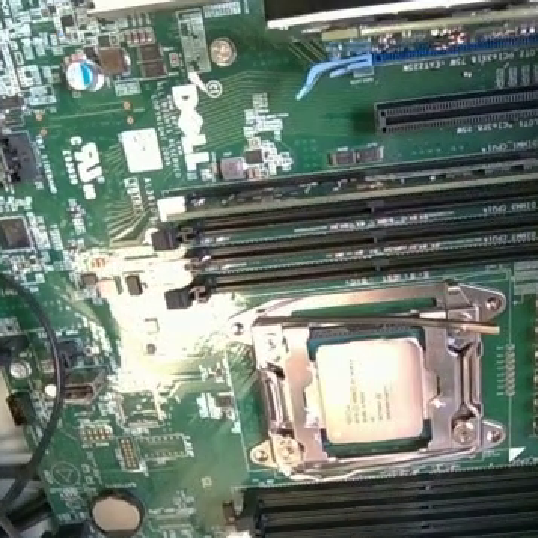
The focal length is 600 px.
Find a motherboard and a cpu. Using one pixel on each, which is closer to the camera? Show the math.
Motherboard: pixel (145, 166), depth ≈ 20.2 cm
Cpu: pixel (366, 395), depth ≈ 22.6 cm
Depths: 20.2 < 22.6
Answer: motherboard
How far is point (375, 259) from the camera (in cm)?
21.0
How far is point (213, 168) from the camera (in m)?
0.20
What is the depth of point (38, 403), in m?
0.24
